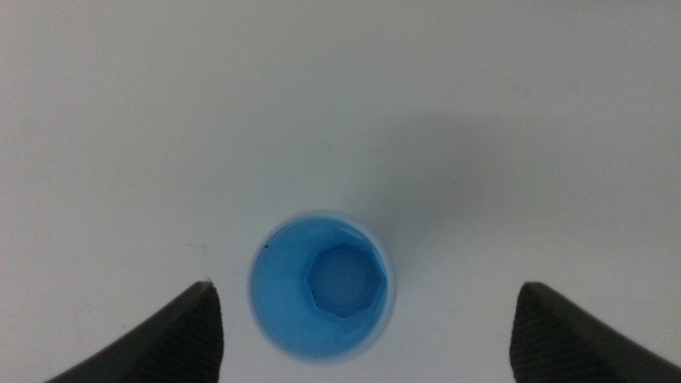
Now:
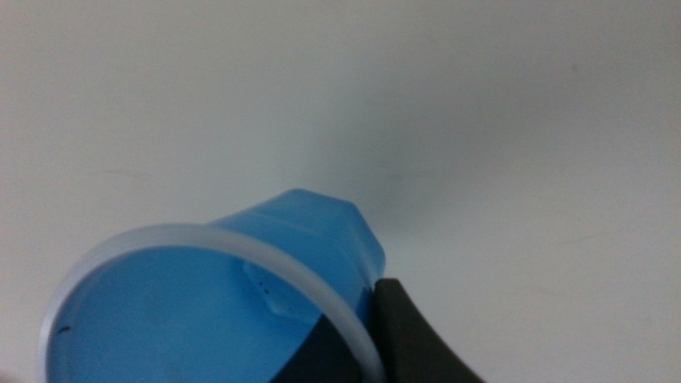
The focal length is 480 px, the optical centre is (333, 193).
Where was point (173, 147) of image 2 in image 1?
[219, 231]
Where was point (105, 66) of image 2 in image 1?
[181, 184]
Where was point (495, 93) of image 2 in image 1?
[407, 197]
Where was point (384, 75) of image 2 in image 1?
[346, 187]
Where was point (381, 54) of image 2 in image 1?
[344, 177]
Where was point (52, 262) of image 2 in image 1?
[128, 310]
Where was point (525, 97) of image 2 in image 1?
[423, 199]
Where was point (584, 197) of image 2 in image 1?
[461, 255]
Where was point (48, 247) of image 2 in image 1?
[126, 300]
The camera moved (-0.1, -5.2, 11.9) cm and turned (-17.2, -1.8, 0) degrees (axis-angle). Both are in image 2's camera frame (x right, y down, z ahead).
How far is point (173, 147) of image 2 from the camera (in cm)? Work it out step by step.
Same point in image 1: (219, 231)
Lens distortion: small
Corrected for the turn = (219, 231) rotated by (17.2, 1.8, 0) degrees = (233, 85)
Shift in y = 85 − 147 = -62 px
Pixels from centre = 85 − 193 = -108 px
Depth = (focal length × move down − pixels from centre × move ahead) / shift = (480 × (-5.2) − (-108) × 11.9) / (-62) = (-2496 − (-1285.2)) / (-62) = -1210.8 / (-62) = 19.5 cm
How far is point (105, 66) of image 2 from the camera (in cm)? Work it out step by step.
Same point in image 1: (181, 184)
Lens distortion: small
Corrected for the turn = (181, 184) rotated by (17.2, 1.8, 0) degrees = (190, 35)
Shift in x = 190 − 105 = 85 px
Pixels from centre = 190 − 333 = -143 px
Depth = (focal length × move right − pixels from centre × move ahead) / shift = (480 × (-0.1) − (-143) × 11.9) / 85 = (-48 − (-1701.7)) / 85 = 1653.7 / 85 = 19.5 cm
